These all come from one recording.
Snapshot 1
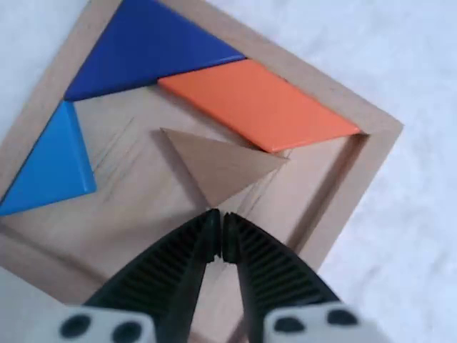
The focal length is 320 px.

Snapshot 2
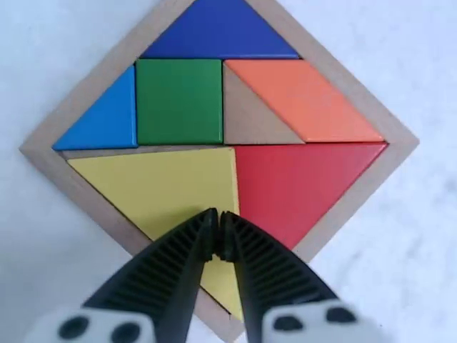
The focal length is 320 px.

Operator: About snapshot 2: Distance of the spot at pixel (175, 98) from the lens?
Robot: 135 mm.
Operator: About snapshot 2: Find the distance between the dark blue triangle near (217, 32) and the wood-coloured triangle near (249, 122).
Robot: 40 mm.
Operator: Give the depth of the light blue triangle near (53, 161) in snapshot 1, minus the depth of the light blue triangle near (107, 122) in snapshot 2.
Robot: -21 mm.
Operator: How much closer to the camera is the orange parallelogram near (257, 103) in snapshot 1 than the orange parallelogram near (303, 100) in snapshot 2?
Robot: 23 mm.
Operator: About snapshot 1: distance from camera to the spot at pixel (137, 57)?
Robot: 113 mm.
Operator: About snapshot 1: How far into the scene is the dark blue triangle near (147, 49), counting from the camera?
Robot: 113 mm.
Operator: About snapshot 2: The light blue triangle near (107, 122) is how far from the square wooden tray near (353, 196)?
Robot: 109 mm.
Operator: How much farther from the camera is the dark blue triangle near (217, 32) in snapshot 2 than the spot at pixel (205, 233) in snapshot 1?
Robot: 27 mm.
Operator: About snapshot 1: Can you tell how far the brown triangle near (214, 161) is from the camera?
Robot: 115 mm.
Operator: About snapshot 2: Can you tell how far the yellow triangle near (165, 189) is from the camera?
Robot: 135 mm.
